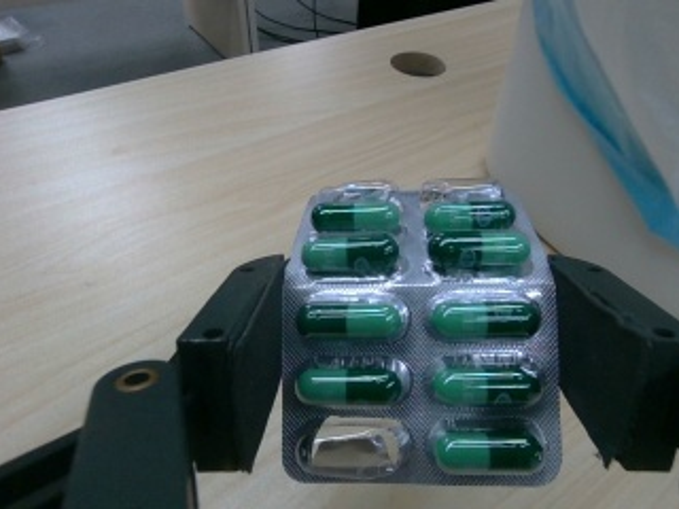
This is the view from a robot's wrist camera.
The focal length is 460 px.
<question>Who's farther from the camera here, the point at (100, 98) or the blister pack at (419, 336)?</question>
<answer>I think the point at (100, 98).</answer>
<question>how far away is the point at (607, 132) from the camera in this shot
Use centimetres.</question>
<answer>Around 18.5 centimetres.</answer>
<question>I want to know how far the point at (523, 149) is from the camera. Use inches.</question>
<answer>The point at (523, 149) sits about 9.7 inches away.</answer>
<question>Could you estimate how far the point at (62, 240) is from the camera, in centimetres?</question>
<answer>Roughly 24.6 centimetres.</answer>
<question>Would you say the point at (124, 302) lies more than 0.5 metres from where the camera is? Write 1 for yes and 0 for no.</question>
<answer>0</answer>
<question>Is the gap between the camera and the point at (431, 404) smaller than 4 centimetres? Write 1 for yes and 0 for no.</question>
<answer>0</answer>
